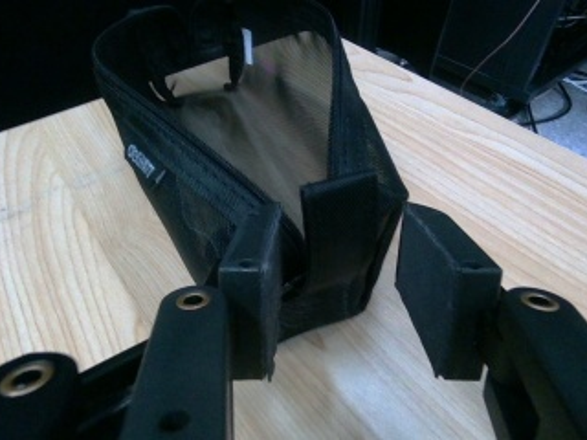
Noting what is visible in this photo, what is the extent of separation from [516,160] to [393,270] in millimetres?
115

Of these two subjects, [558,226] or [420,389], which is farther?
[558,226]

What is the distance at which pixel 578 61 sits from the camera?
52.56 inches

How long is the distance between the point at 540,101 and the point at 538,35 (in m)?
0.330

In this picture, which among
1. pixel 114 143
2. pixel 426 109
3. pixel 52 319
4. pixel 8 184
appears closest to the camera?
pixel 52 319

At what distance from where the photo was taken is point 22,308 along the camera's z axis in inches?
6.57

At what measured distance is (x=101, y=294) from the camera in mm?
171

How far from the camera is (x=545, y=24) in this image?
1.059 m

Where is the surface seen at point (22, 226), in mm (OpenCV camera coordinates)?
(-133, 3, 198)

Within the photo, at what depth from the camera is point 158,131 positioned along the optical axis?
108 mm

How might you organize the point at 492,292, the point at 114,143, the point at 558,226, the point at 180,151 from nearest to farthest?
the point at 492,292 → the point at 180,151 → the point at 558,226 → the point at 114,143

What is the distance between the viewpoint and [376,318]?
16.2cm

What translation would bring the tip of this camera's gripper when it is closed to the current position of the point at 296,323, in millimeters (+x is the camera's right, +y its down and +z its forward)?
(-10, 31, 31)

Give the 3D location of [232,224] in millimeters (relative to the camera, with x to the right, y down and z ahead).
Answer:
(-15, 1, 97)

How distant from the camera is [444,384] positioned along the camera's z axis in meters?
0.143

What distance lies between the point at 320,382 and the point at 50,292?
120 mm

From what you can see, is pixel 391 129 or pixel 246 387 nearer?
pixel 246 387

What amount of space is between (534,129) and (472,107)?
46.26 inches

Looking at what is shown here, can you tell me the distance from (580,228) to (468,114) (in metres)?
0.105

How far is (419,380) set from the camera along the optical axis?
0.144m

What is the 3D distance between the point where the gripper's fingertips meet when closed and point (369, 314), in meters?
0.063

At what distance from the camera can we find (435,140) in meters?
0.243

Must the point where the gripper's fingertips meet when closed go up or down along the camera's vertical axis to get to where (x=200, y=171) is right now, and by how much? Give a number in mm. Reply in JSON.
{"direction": "up", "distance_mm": 18}

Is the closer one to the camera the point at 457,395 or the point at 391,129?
the point at 457,395

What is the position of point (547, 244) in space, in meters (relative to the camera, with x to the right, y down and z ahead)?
(0.121, 0.012, 0.186)

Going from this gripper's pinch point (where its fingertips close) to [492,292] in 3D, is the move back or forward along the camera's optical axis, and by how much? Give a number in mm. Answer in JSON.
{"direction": "back", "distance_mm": 42}
